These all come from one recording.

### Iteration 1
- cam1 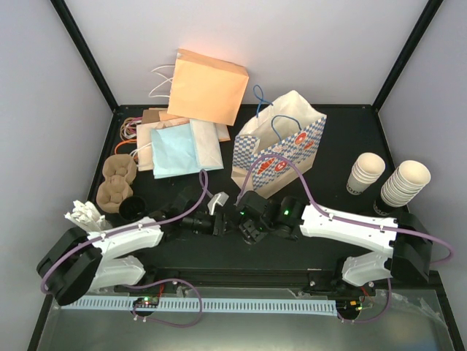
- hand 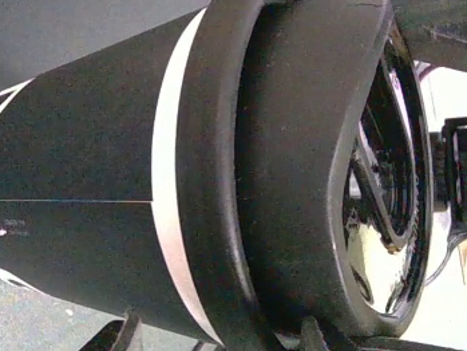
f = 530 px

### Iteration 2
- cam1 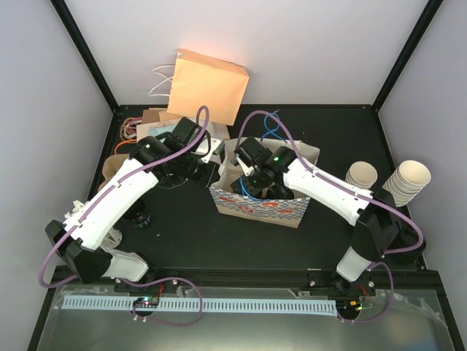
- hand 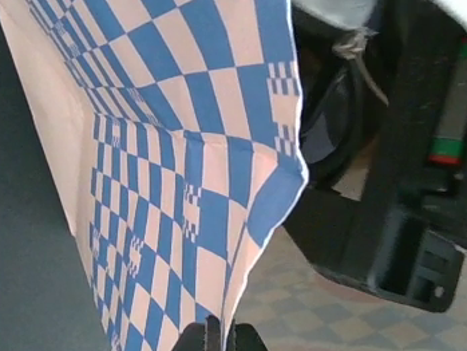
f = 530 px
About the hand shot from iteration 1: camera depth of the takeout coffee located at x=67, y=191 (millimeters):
102
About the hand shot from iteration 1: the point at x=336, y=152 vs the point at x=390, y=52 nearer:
point at x=336, y=152
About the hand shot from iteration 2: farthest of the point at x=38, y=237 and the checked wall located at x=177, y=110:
point at x=38, y=237
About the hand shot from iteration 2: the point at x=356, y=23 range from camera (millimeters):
113
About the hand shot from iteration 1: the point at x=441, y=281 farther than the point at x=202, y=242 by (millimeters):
606
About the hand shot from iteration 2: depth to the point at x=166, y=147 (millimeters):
154
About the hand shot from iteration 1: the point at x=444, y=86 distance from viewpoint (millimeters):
694
